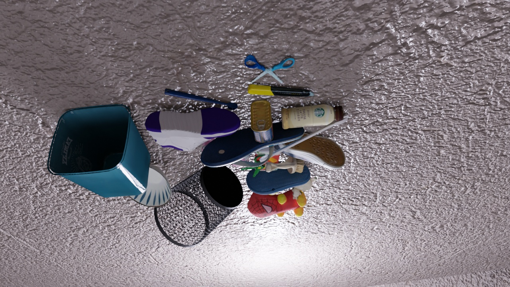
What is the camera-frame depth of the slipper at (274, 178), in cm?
121.1
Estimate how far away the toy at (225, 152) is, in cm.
109.5
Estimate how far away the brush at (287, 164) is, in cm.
107.5
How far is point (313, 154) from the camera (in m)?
1.063
